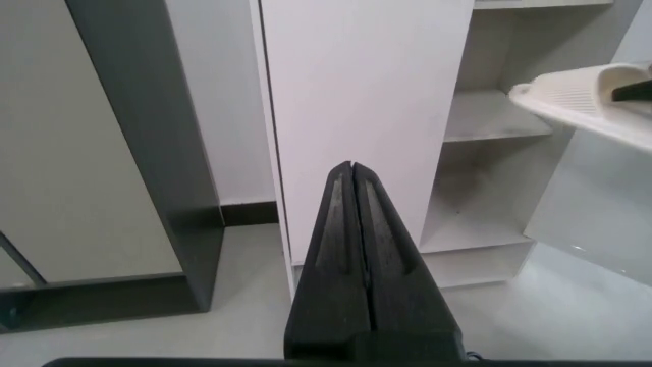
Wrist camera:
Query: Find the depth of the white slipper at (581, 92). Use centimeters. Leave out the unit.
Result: 33.9
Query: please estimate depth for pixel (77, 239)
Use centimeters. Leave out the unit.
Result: 49.9
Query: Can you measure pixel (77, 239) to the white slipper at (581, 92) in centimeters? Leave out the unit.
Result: 68.1
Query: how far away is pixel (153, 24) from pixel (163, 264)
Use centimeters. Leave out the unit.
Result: 37.8
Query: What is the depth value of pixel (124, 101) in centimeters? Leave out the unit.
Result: 40.4
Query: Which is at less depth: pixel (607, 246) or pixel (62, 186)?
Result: pixel (62, 186)
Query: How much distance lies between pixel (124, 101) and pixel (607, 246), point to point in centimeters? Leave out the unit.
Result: 74.1
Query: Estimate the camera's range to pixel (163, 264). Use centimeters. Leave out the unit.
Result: 55.2
